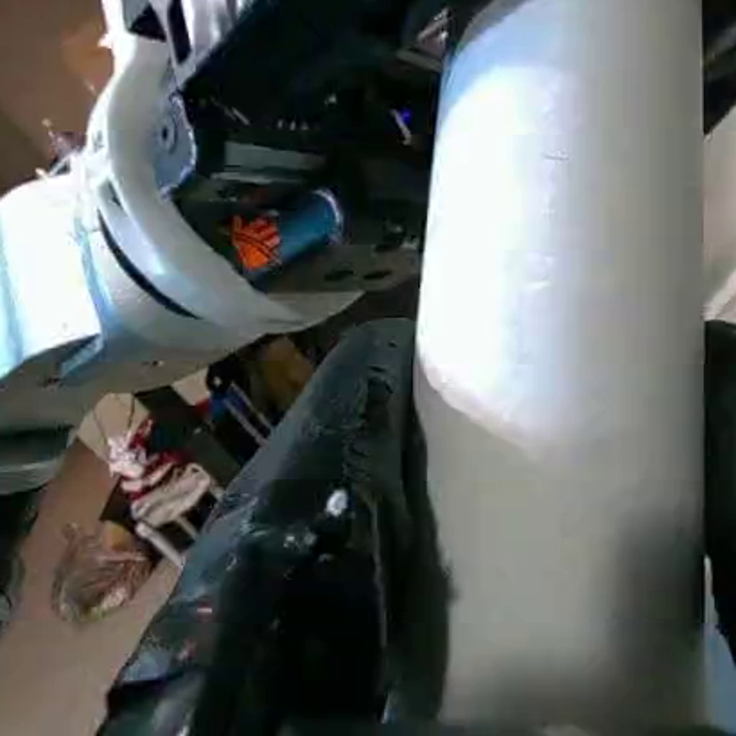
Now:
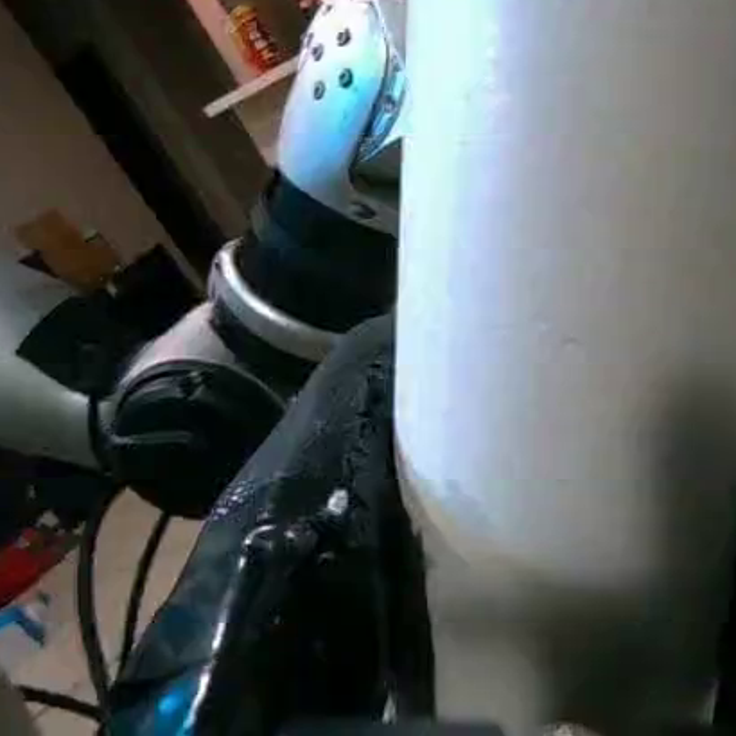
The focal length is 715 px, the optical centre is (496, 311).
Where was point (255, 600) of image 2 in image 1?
on the gripper
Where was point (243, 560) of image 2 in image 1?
on the gripper
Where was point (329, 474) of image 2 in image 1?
on the gripper
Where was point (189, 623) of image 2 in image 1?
on the gripper
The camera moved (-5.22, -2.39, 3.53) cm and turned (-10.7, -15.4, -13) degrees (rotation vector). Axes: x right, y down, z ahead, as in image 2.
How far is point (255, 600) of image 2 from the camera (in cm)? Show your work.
Match in image 1: it moves with the camera, so can't triangulate
Estimated depth ≈ 6.0 cm
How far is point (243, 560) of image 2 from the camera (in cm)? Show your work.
Match in image 1: it moves with the camera, so can't triangulate
Estimated depth ≈ 6.3 cm
